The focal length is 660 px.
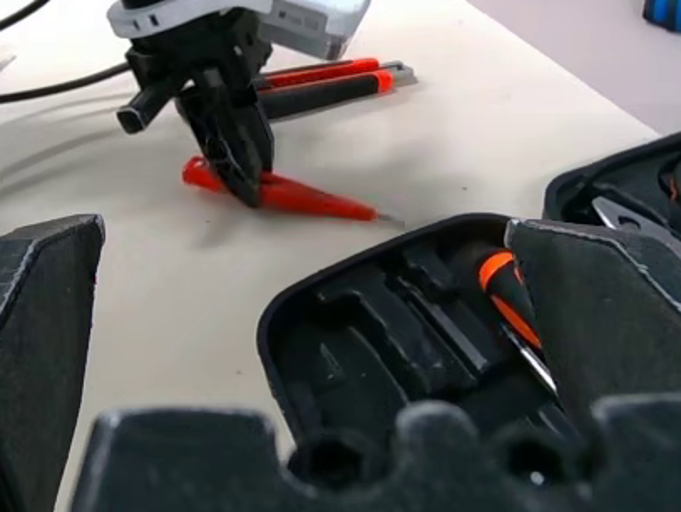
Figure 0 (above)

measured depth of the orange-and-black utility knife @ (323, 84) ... 41.2 cm.
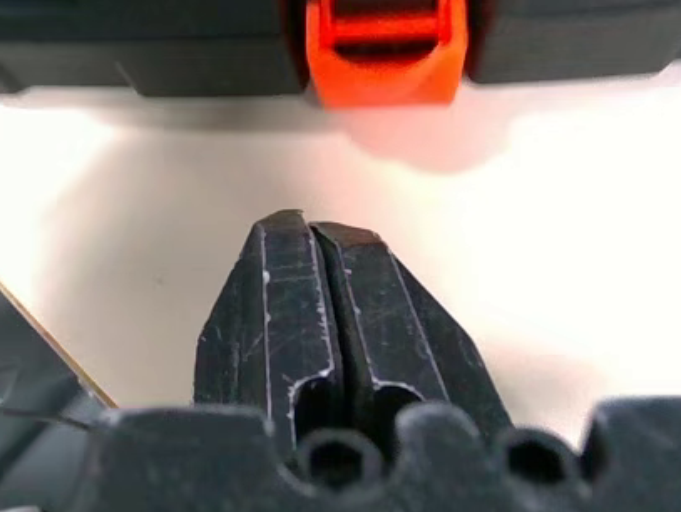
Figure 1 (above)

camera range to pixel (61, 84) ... 15.8 cm.
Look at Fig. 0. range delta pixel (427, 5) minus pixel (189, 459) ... 46.5 cm.
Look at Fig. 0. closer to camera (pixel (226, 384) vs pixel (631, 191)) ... Pixel (226, 384).
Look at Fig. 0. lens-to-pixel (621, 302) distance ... 7.8 cm.
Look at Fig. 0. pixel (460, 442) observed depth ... 5.1 cm.
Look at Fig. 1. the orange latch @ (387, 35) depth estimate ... 12.0 cm.
